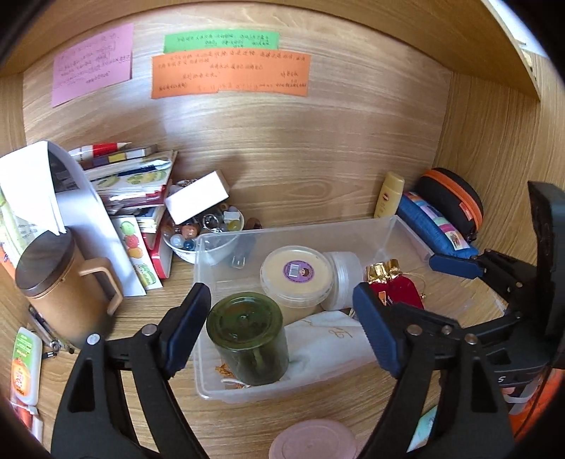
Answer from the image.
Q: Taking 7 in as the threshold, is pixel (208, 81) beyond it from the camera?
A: Yes.
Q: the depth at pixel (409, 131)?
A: 13.0 in.
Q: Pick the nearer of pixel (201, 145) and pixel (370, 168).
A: Pixel (201, 145).
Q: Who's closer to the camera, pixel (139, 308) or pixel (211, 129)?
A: Pixel (139, 308).
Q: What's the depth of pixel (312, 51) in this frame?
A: 8.6 in.
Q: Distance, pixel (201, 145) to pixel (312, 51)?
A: 8.0 in.
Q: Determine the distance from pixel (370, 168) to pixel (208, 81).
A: 11.9 in.
